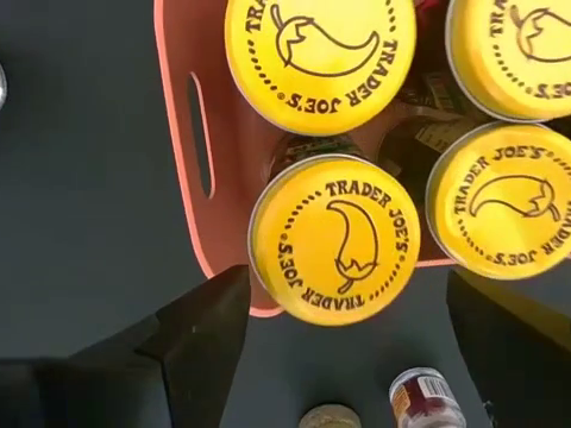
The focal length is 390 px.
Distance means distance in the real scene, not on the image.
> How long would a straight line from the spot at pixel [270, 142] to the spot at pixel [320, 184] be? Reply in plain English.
Straight-line distance, the spot at pixel [270, 142] to the spot at pixel [320, 184]: 4.3 inches.
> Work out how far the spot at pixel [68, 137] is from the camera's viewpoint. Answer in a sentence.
Seen from the camera, the spot at pixel [68, 137] lies at a depth of 8.4 inches.
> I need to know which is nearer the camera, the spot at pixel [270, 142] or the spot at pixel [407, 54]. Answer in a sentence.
Weighing the spot at pixel [270, 142] against the spot at pixel [407, 54] for camera distance, the nearer is the spot at pixel [407, 54].
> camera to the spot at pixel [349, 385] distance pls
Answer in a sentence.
By my estimate, the spot at pixel [349, 385] is 10.5 inches from the camera.
